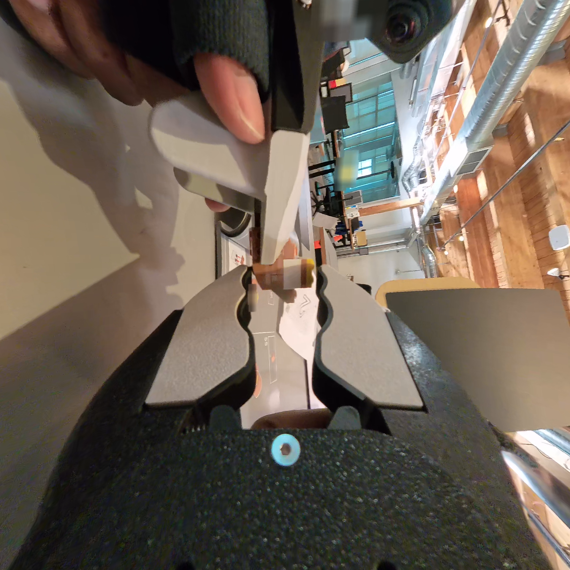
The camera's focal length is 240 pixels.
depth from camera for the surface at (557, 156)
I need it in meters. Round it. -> Roughly 2.67 meters from the viewpoint.
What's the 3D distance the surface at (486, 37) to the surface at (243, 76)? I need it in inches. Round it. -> Around 217 inches.
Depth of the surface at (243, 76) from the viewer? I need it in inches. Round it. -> Estimated at 3 inches.
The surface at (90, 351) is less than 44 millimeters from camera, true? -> no
